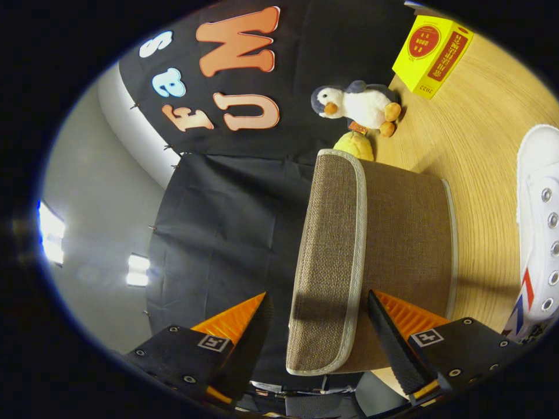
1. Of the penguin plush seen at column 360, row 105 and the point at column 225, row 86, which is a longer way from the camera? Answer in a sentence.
Checking the penguin plush seen at column 360, row 105 against the point at column 225, row 86, the farther from the camera turns out to be the point at column 225, row 86.
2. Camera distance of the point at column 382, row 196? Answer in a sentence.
The distance from the camera to the point at column 382, row 196 is 16.7 centimeters.
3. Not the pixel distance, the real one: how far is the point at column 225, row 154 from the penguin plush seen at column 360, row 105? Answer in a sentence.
The straight-line distance between the point at column 225, row 154 and the penguin plush seen at column 360, row 105 is 113.9 centimeters.
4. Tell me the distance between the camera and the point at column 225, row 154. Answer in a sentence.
The range from the camera to the point at column 225, row 154 is 131.0 centimeters.
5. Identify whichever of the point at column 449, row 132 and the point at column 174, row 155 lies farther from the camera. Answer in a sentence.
Comparing the point at column 174, row 155 and the point at column 449, row 132, the more distant object is the point at column 174, row 155.
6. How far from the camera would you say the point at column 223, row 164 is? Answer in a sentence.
Relative to the camera, the point at column 223, row 164 sits at a depth of 129.4 centimeters.
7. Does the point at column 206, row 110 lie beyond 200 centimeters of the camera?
No
